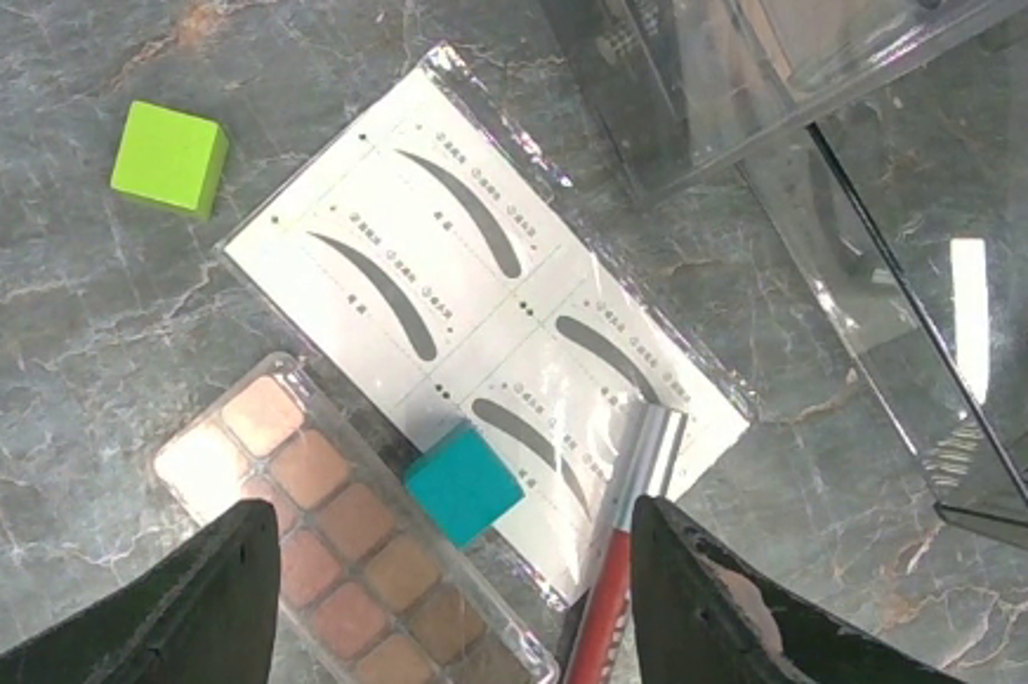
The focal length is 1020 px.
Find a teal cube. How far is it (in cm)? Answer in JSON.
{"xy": [465, 487], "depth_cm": 28.8}
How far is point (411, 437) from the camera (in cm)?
30.8
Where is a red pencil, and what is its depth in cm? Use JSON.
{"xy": [659, 428], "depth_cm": 31.6}
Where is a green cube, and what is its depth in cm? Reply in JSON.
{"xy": [173, 142], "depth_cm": 27.6}
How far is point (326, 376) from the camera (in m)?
0.306
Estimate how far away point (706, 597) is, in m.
0.103
